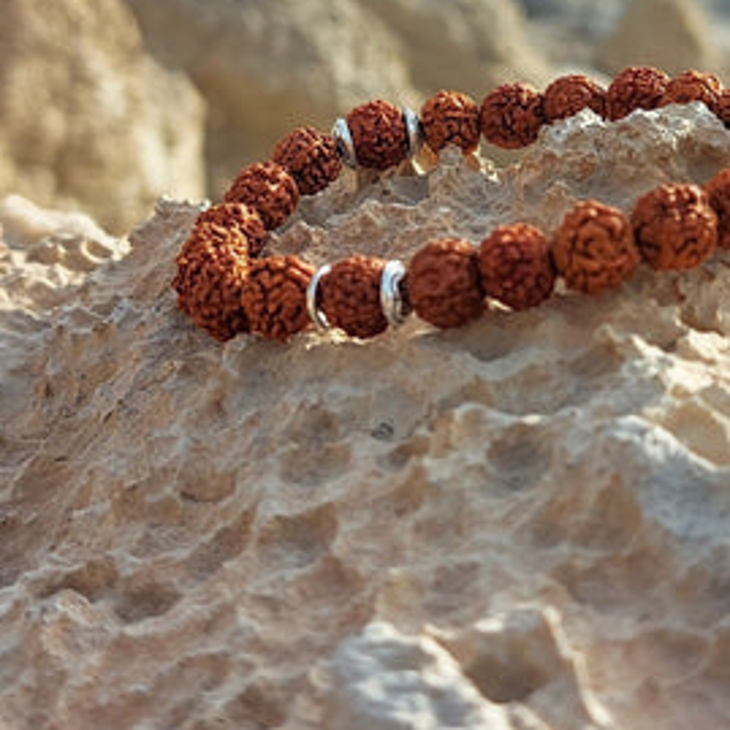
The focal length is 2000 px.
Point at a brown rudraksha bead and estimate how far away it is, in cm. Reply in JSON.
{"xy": [213, 283], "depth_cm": 19.0}
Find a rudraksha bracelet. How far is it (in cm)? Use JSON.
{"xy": [516, 253], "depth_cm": 18.2}
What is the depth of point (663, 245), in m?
0.182
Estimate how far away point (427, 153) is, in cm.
21.5
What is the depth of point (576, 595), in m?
0.167
